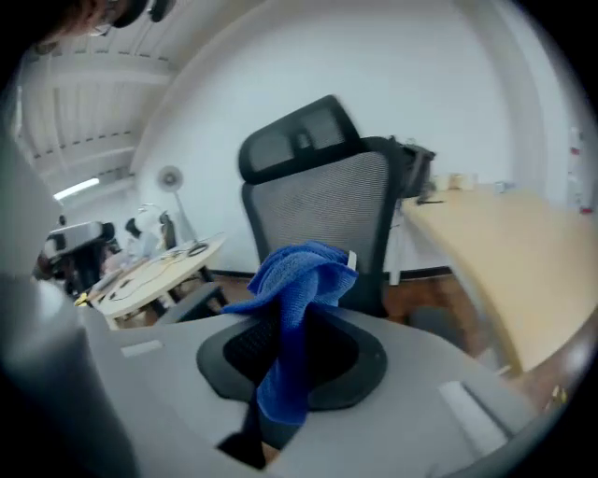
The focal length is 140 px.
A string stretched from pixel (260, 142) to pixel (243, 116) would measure 85.9 cm.
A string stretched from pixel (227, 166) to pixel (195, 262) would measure 88.1 cm.
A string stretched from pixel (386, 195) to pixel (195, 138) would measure 163.4 cm.
